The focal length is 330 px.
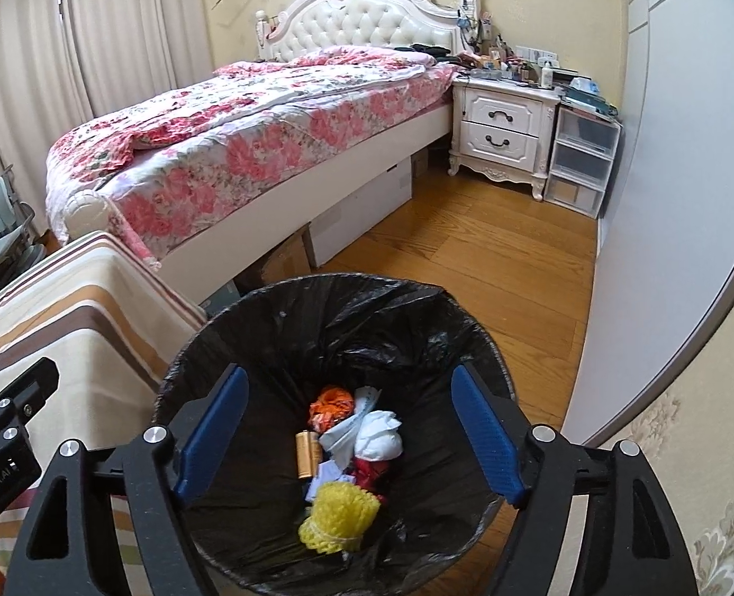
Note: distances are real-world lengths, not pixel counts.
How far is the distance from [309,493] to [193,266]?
0.612 meters

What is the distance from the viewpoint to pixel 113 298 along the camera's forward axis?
0.238 meters

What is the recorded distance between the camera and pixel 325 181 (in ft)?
3.096

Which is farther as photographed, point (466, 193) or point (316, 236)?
point (466, 193)

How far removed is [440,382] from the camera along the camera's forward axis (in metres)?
0.268

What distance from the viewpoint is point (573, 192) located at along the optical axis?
1.343m

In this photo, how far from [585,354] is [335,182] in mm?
929

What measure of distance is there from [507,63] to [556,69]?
273 millimetres

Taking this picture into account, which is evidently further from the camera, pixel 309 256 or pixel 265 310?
pixel 309 256

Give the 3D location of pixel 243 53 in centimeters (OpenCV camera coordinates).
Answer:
(-114.7, -232.5, 229.0)

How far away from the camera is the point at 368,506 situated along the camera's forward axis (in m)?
0.211

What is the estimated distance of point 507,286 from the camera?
1.057 m

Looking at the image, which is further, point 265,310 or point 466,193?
point 466,193

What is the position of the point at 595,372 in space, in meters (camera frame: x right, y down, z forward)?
(0.541, 0.180, 0.621)

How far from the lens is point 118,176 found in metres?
0.476

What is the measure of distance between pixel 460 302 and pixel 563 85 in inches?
48.18

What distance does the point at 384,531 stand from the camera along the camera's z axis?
0.218 metres
